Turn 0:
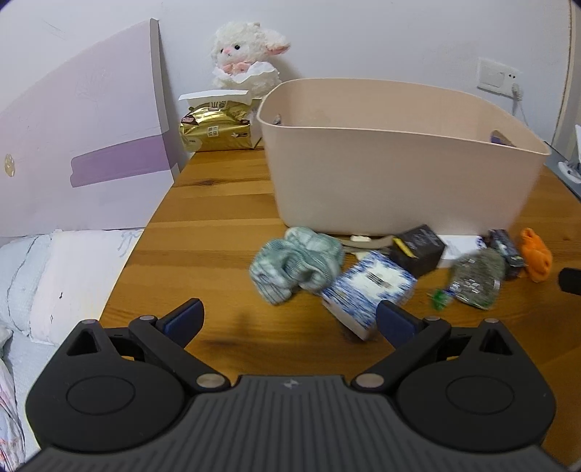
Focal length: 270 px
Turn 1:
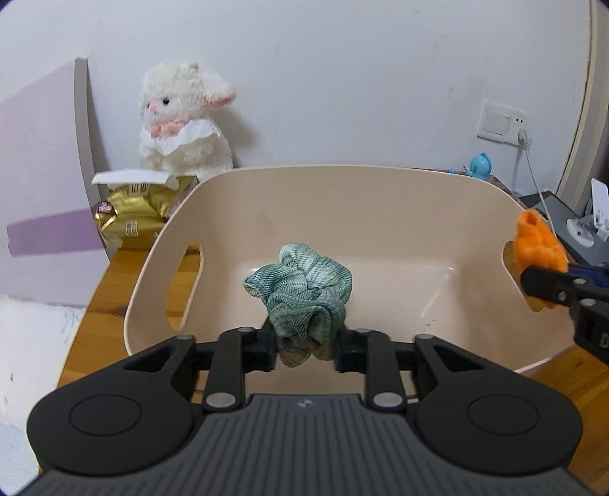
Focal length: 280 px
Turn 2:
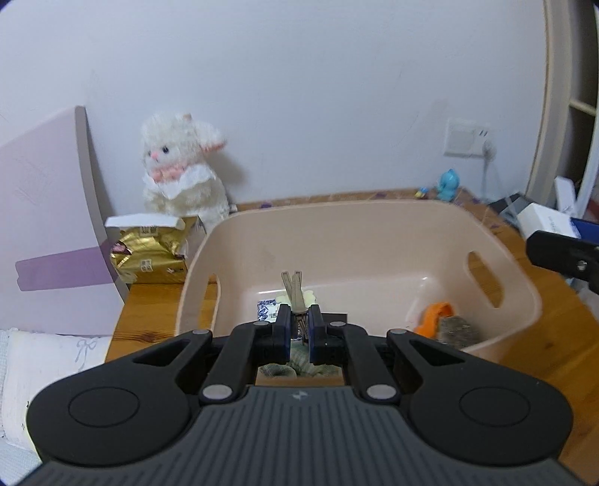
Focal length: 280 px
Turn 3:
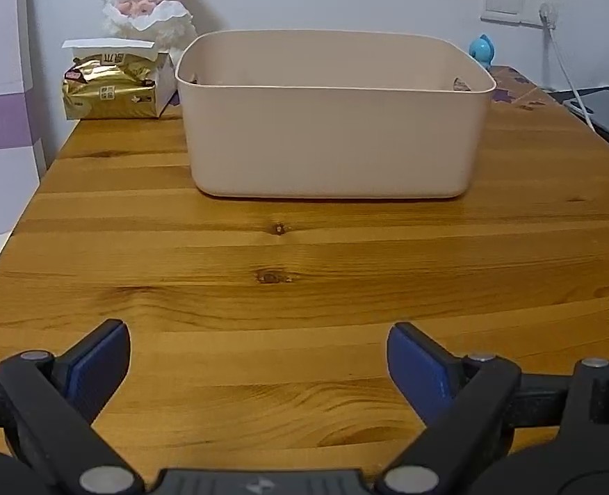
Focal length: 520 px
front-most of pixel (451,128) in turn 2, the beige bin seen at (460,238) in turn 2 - The beige bin seen at (460,238) in turn 2
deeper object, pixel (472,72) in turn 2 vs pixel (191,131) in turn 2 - Pixel (472,72) in turn 2
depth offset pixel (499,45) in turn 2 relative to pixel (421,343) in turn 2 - 34.2 centimeters
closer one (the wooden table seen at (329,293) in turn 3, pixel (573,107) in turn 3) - The wooden table seen at (329,293) in turn 3
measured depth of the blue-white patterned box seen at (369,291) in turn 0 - 19.6 centimeters
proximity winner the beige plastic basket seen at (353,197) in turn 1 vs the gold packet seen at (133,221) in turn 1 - The beige plastic basket
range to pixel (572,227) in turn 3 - 47.4 centimeters
